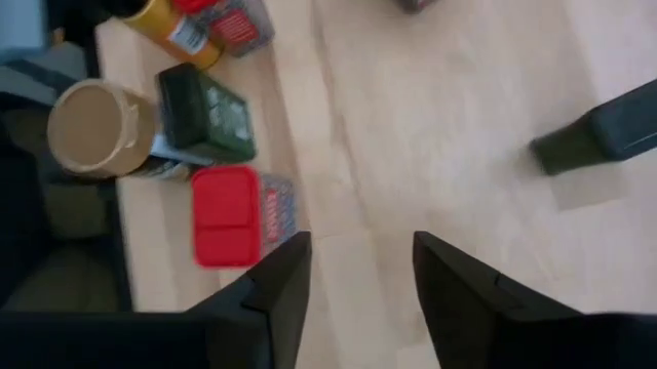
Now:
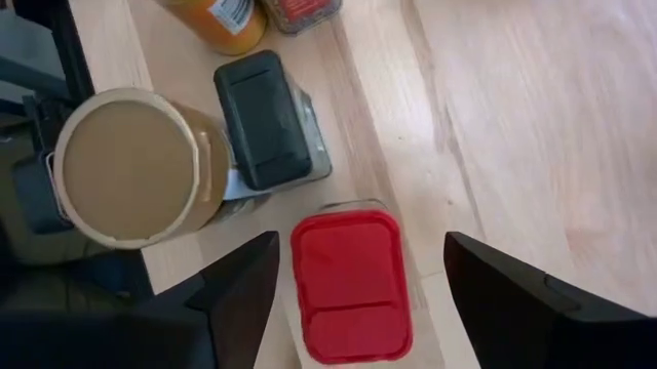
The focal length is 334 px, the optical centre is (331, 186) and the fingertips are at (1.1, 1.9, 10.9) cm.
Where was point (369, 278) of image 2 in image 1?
[234, 209]
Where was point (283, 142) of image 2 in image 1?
[191, 118]
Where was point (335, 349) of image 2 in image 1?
[210, 255]
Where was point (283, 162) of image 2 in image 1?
[191, 131]
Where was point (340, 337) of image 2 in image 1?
[214, 248]
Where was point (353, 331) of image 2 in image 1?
[222, 244]
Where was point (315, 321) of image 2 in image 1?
[200, 235]
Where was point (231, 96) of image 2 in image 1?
[166, 89]
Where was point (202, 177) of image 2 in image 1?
[129, 131]
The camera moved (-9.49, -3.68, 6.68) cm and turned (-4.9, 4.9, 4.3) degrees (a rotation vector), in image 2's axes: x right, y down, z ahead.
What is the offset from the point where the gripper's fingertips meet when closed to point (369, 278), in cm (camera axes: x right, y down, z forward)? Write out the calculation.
Same point in image 1: (234, 209)
Lens distortion: small
Corrected for the turn = (234, 209) rotated by (4.9, -4.9, -4.3) degrees = (204, 189)
Disparity in x = 204 - 369 = -165 px
Pixels from centre = 204 - 331 = -127 px
Depth = (focal length · move right - pixels from centre · move ahead) / disparity = (334 · (-9.49) - (-127) · 6.68) / (-165) = (-3169.66 - (-848.36)) / (-165) = -2321.3 / (-165) = 14.1 cm
Right of the camera = (x - centre x) · depth / focal length = (369 - 331) · 14.1 / 334 = 1.6 cm
Down from the camera = (y - centre y) · depth / focal length = (278 - 186) · 14.1 / 334 = 3.9 cm
From the fingertips = (right, down, depth) - fingertips = (1.6, 3.9, 14.1) - (1.1, 1.9, 10.9) = (0.5, 2.0, 3.2) cm
Between the fingers? no
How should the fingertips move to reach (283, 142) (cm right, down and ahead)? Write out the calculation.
Same point in image 1: (191, 118)
Lens distortion: small
Corrected for the turn = (191, 118) rotated by (4.9, -4.9, -4.3) degrees = (147, 97)
Disparity in x = 147 - 283 = -136 px
Pixels from centre = 147 - 331 = -184 px
Depth = (focal length · move right - pixels from centre · move ahead) / disparity = (334 · (-9.49) - (-184) · 6.68) / (-136) = (-3169.66 - (-1229.12)) / (-136) = -1940.54 / (-136) = 14.3 cm
Right of the camera = (x - centre x) · depth / focal length = (283 - 331) · 14.3 / 334 = -2.1 cm
Down from the camera = (y - centre y) · depth / focal length = (142 - 186) · 14.3 / 334 = -1.9 cm
From the fingertips = (right, down, depth) - fingertips = (-2.1, -1.9, 14.3) - (1.1, 1.9, 10.9) = (-3.2, -3.8, 3.4) cm
Between the fingers? no
